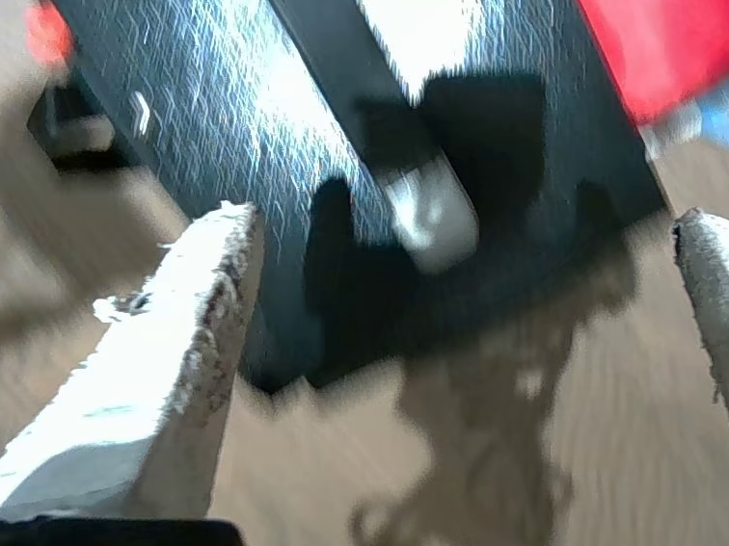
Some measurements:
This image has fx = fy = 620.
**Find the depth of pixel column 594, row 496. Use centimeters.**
About 44.8 cm

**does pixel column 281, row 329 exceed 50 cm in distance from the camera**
No

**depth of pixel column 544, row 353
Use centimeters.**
About 41.9 cm

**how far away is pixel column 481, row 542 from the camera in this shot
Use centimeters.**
About 46.9 cm

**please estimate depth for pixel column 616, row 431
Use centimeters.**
About 43.2 cm

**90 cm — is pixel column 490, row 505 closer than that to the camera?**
Yes

